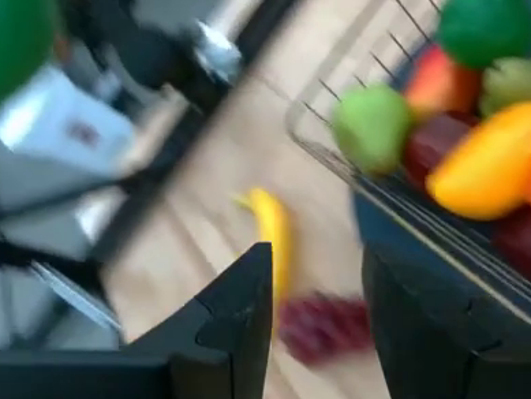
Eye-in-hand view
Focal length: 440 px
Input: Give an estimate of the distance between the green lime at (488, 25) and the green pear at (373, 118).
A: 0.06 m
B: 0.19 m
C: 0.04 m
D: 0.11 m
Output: D
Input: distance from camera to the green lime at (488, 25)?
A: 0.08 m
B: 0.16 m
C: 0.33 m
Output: C
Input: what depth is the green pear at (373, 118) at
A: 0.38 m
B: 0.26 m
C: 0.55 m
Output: A
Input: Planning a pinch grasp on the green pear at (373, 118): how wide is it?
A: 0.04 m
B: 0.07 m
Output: B
